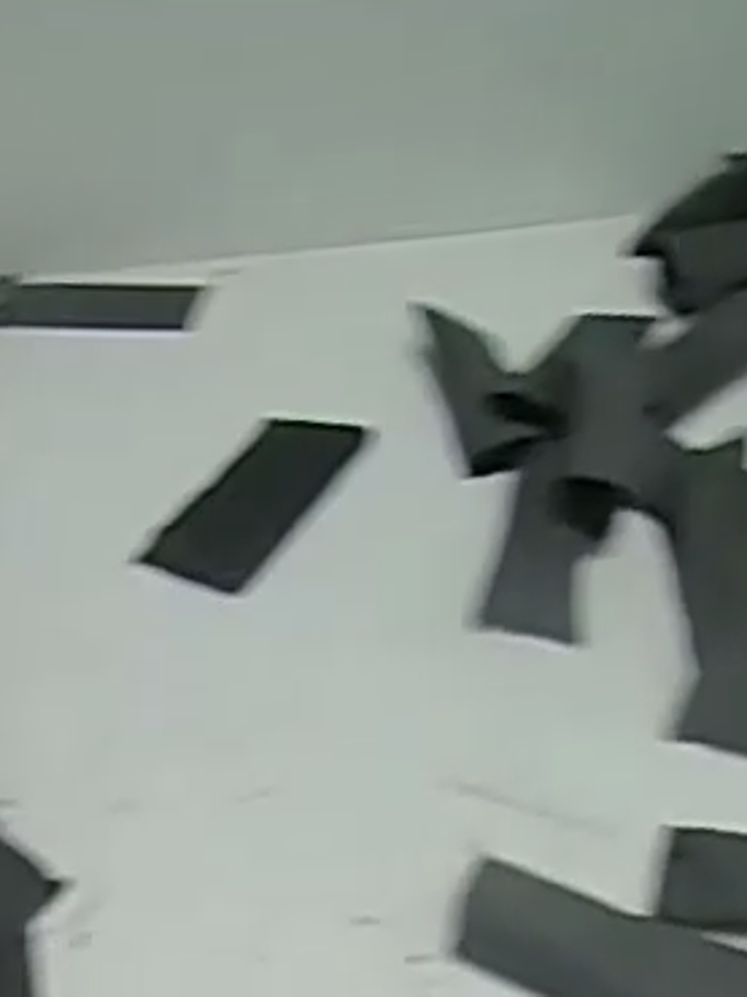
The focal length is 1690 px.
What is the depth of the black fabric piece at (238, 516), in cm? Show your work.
Edges: (342, 423), (186, 580)
Actual span ≈ 9.7 cm
Span in pixels = sqrt((342 - 186)^2 + (580 - 423)^2) = 221 px
Distance from the camera = focal length * actual span / span in pixels = 1690 * 9.7 / 221 = 74.2 cm
